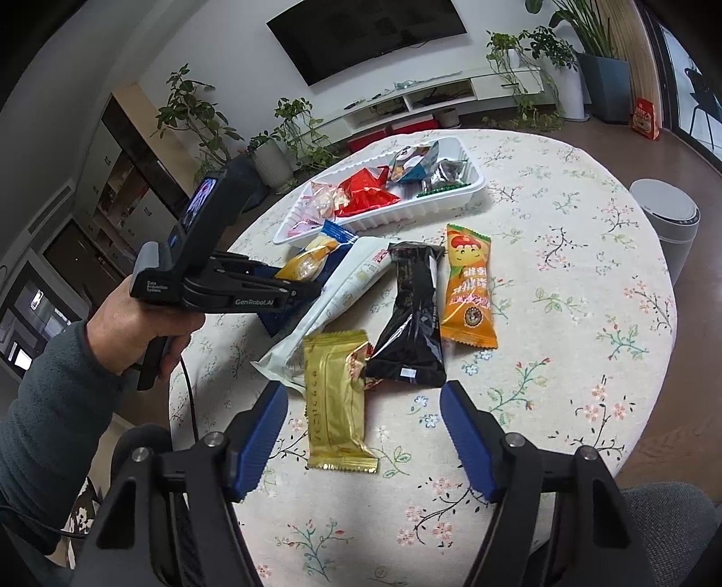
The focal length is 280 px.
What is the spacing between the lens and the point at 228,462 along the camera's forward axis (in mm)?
64

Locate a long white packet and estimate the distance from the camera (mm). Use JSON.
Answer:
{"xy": [342, 289], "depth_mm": 214}

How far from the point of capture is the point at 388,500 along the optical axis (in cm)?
13.0

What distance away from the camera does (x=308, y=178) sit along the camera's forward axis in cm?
202.5

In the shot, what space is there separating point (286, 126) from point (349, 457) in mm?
2315

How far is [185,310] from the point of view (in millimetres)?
185

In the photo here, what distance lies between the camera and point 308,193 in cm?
43.2

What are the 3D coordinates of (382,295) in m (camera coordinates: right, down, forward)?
(0.018, -0.015, 0.241)

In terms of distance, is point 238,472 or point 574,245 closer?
point 238,472

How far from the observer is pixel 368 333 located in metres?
0.221

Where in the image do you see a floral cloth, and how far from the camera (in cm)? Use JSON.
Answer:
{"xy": [563, 316], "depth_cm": 15.0}

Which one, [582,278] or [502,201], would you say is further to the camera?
[502,201]

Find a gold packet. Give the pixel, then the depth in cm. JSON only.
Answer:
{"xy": [334, 406], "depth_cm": 15.4}

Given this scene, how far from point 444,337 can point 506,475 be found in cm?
11.6

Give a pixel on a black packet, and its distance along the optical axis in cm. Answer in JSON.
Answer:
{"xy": [413, 316], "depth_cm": 17.3}

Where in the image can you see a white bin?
(667,216)

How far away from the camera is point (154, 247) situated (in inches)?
7.20

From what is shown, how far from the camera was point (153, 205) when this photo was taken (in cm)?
249.2

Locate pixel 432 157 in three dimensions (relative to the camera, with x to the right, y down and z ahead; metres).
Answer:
(0.089, -0.196, 0.300)

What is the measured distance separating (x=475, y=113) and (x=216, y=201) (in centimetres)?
230.2

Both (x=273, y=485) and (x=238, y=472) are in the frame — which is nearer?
(x=238, y=472)

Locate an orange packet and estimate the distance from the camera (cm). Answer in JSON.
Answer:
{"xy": [469, 289], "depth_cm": 17.2}

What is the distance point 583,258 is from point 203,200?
0.289 m
